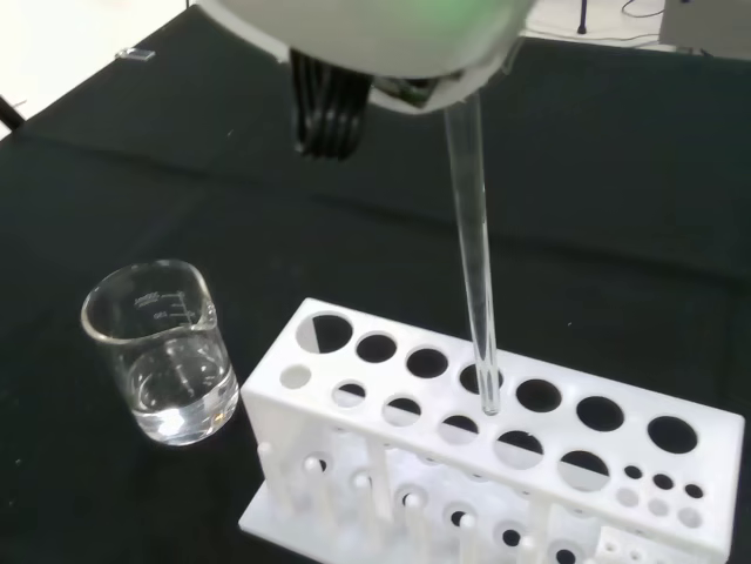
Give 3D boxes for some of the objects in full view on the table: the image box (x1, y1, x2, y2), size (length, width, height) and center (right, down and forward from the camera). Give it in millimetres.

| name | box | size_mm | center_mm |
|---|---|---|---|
| glass beaker | [81, 260, 238, 445] | [67, 65, 100] | [-125, 45, 435] |

